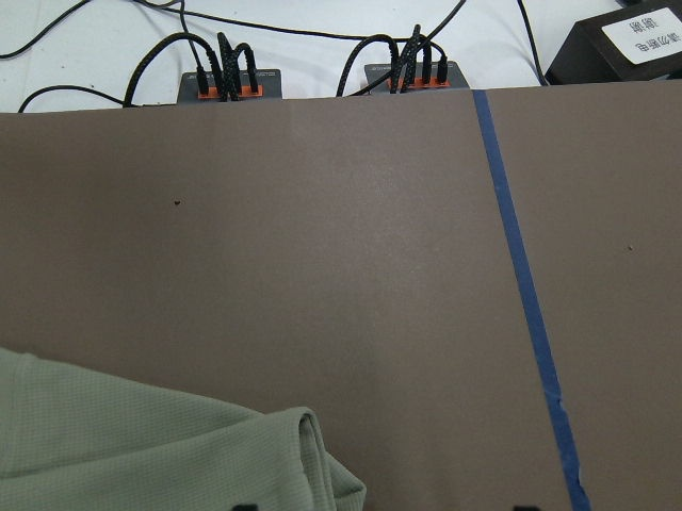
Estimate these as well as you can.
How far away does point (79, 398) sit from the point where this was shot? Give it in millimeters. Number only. 268
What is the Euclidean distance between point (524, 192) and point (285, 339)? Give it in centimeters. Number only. 19
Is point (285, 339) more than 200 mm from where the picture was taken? yes
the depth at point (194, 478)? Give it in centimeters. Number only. 26
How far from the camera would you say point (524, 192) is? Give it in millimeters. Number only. 336
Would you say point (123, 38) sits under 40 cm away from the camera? no
